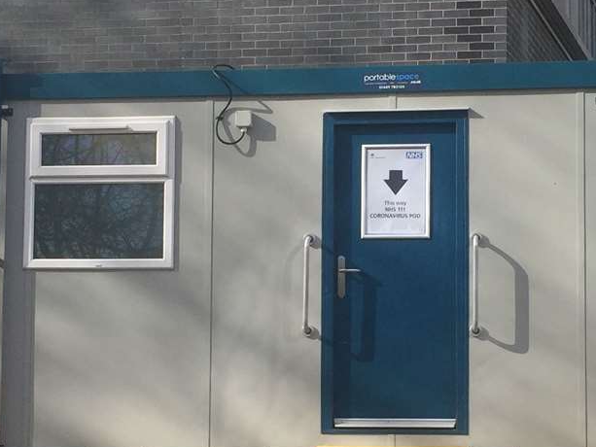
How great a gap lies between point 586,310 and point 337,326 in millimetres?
1695

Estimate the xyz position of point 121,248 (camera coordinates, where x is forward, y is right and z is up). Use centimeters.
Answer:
(1122, -124, -17)

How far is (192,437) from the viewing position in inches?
433

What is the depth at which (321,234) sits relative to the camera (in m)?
10.9

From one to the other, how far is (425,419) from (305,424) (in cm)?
83

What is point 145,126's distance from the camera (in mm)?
11194

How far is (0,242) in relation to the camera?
1134cm

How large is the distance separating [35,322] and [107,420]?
0.87 metres

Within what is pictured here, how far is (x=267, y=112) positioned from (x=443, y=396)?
2322mm

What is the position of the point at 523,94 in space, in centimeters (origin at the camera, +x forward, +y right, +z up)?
(1074, 154, 88)

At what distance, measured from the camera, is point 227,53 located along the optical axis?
14.5 metres

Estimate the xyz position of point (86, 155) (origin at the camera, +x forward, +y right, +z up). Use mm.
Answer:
(11314, -1502, 481)

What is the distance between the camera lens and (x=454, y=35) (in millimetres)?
14074

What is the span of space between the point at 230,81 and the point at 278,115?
406mm

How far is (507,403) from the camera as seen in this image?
10.6m

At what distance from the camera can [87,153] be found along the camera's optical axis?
1131 cm

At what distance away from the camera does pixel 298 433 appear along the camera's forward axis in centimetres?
1088

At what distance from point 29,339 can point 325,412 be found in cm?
217
